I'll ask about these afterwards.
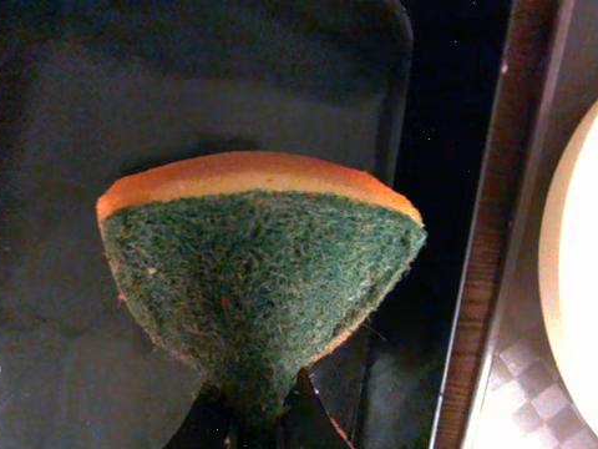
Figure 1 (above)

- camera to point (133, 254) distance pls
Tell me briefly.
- 0.066 m, roughly.
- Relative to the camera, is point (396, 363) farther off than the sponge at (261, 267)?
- yes
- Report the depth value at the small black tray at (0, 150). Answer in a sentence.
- The small black tray at (0, 150) sits about 0.118 m away.
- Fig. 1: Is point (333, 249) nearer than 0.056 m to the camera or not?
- no
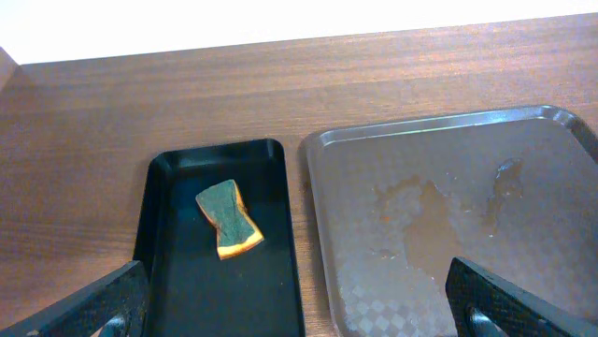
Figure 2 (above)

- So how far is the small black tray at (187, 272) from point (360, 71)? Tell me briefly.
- About 0.431 m, straight-line.
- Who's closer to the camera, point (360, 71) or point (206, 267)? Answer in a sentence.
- I'd say point (206, 267).
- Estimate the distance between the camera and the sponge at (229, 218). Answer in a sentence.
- I'd estimate 0.375 m.
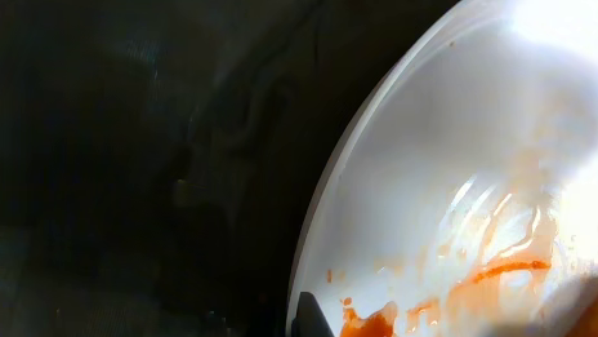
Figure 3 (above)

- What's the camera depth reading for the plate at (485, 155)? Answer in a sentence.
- Its depth is about 0.117 m.
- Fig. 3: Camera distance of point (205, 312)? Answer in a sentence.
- Point (205, 312) sits about 0.096 m away.
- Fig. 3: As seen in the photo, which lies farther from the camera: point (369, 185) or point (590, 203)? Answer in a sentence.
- Point (590, 203) is farther.
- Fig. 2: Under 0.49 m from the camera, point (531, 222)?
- yes
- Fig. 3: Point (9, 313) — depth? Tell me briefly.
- Around 0.080 m.
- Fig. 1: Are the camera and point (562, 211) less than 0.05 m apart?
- no
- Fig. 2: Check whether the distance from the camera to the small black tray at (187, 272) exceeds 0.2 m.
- yes
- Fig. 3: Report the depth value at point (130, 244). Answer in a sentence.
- I'd estimate 0.088 m.
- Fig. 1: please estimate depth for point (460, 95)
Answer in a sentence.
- That's 0.113 m.
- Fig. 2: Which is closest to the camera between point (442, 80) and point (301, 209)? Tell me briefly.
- Point (301, 209).
